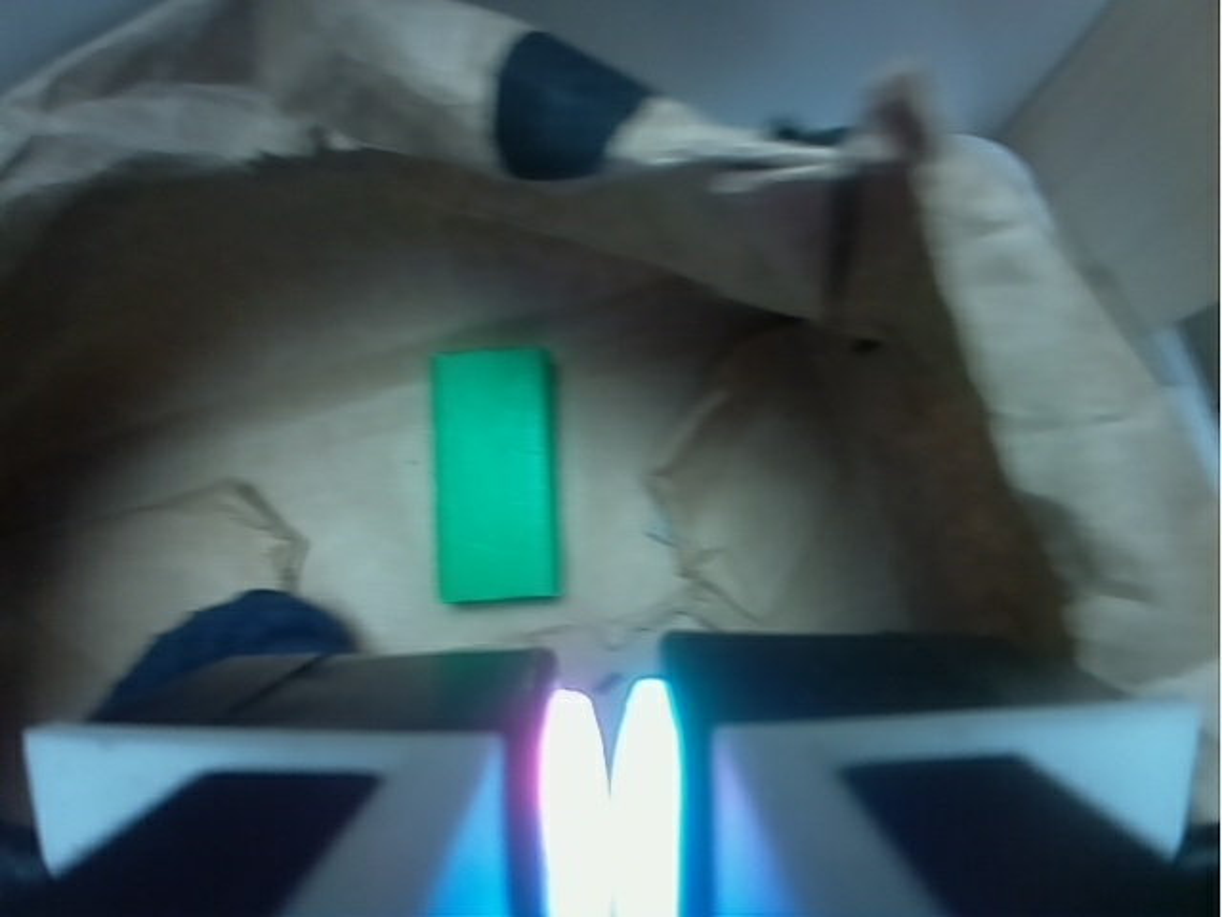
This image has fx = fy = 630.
check: width of the green block seen at (x=499, y=543) < 2 cm? (yes/no)
No
Need depth of the green block seen at (x=499, y=543) from the camera. Report lengths in centimeters.
16.0
Figure out the length of the green block seen at (x=499, y=543). Report lengths in centimeters.
6.5
